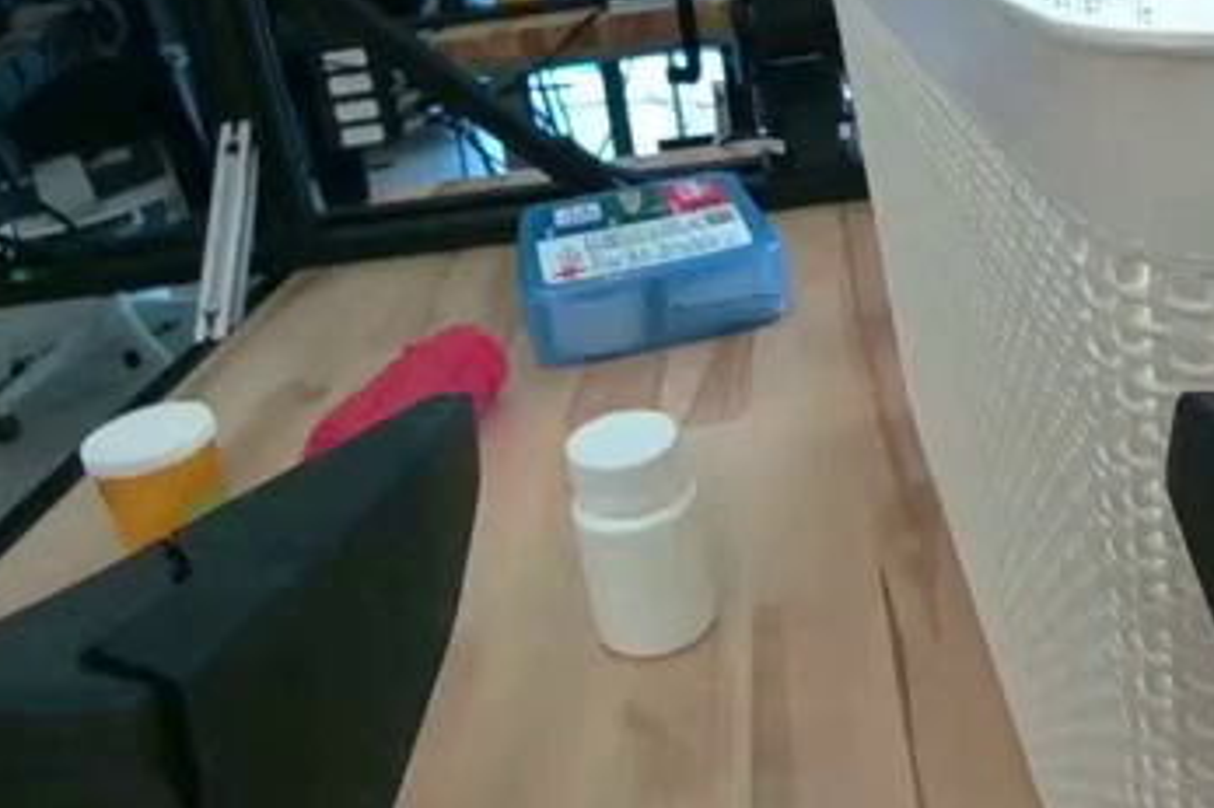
Query: If the box drawn around the white bottle at pixel <648, 568> is expanded until it covers the white cap at pixel <159, 435> too, which vertical edge of the box stays where it was, the right or left one?
Result: right
Query: If you scatter-plot the objects' pixel coordinates on matplotlib's default y-up axes without inverting them, which of the white cap at pixel <159, 435> or the white bottle at pixel <648, 568> is plotted lower?
Result: the white cap
Query: Say someone nudges the white cap at pixel <159, 435> straight away from the middle of the picture. Would it slide right or left?
Result: left
